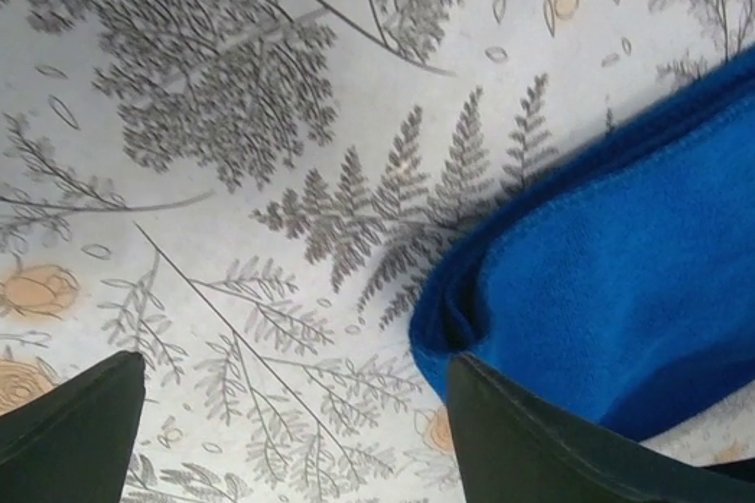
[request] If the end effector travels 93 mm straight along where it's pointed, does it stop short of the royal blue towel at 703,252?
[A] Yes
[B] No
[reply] B
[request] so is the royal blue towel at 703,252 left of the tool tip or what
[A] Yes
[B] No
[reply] B
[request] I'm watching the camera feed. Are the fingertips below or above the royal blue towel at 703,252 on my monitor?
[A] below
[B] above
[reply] A
